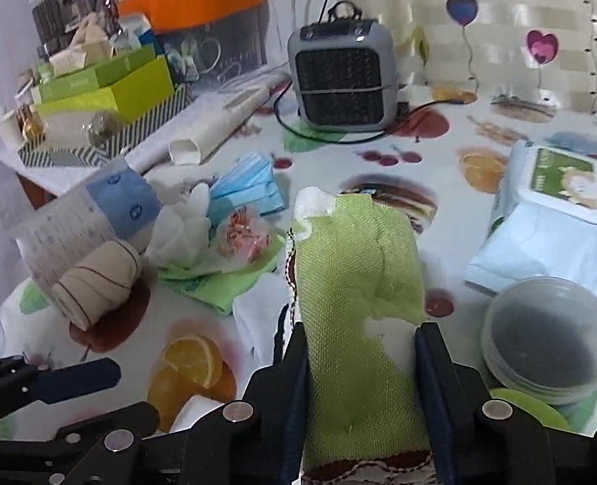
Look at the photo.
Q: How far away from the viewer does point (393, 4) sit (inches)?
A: ~20.4 inches.
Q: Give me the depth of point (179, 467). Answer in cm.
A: ~6.9 centimetres.
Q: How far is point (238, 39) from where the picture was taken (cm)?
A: ~70.7 centimetres.
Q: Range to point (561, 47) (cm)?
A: ~41.7 centimetres.
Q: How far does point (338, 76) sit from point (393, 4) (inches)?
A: ~9.2 inches.
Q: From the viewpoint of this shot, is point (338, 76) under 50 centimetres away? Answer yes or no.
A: Yes.
